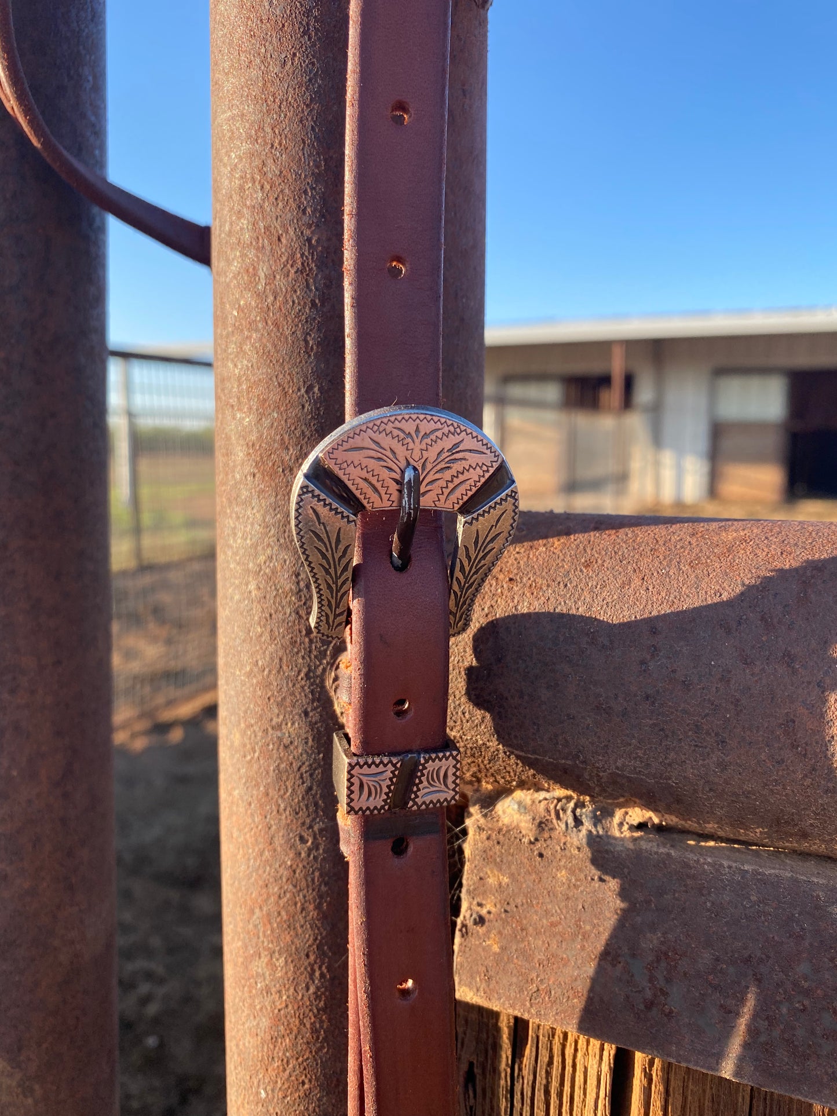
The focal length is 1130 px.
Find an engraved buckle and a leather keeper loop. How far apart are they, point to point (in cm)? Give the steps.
Engraved buckle: at (379, 488), depth ≈ 21.5 cm
Leather keeper loop: at (394, 779), depth ≈ 22.6 cm
Difference across the image ≈ 5.8 cm
Depth difference = 22.6 - 21.5 = 1.1 cm
Distance = sqrt(difference across the image^2 + depth difference^2) = sqrt(5.8^2 + 1.1^2) = 5.9 cm
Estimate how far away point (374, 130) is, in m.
0.222
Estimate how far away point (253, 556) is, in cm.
26.1
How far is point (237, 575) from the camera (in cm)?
26.6
